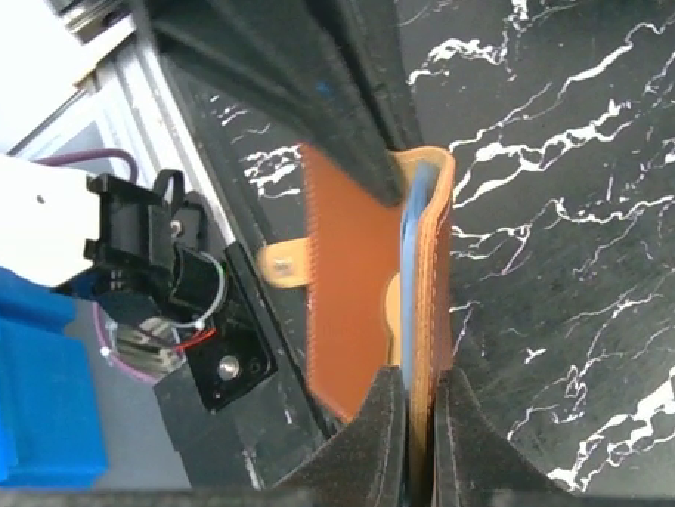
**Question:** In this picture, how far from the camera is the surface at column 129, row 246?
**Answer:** 45.0cm

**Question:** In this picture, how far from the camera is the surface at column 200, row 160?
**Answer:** 62.9cm

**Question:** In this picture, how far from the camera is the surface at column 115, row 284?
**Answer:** 45.3cm

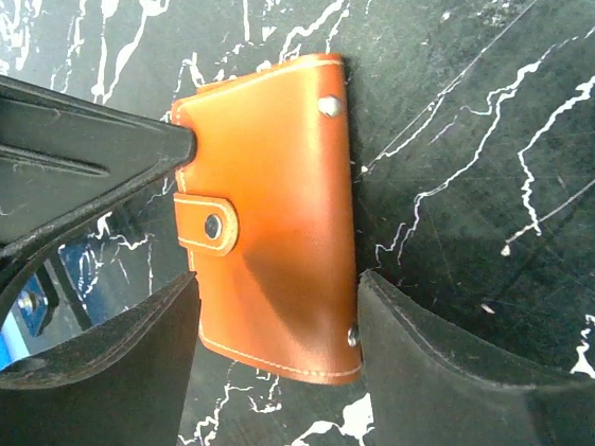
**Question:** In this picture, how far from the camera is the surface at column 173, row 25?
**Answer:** 19.4cm

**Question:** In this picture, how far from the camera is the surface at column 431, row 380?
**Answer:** 7.7cm

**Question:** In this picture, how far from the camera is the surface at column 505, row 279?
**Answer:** 12.4cm

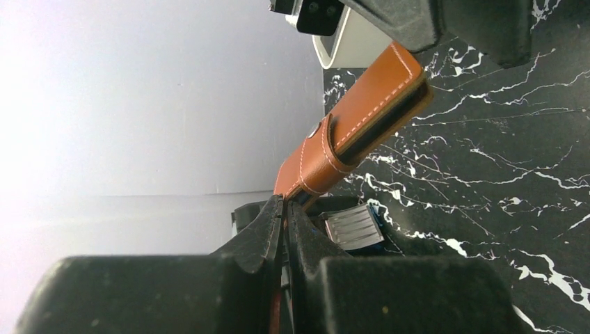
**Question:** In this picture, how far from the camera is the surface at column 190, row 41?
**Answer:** 56.5cm

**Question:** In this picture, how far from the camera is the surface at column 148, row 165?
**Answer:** 56.0cm

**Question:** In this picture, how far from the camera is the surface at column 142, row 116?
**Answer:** 55.2cm

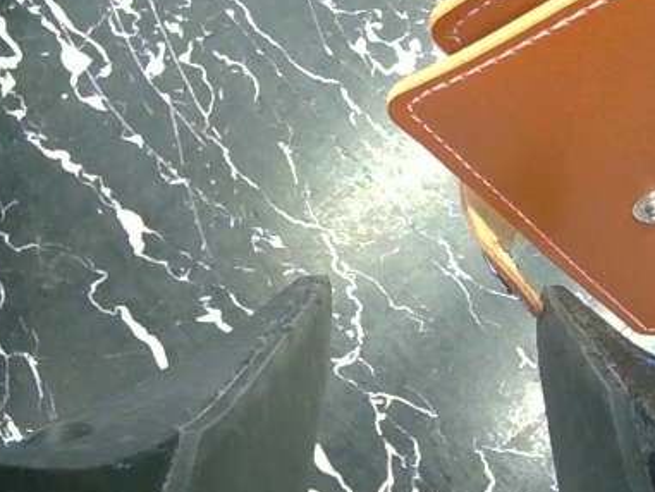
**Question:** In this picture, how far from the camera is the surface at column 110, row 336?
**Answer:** 45.7cm

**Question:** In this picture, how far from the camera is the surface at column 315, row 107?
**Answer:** 45.8cm

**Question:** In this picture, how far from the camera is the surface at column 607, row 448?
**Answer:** 8.2cm

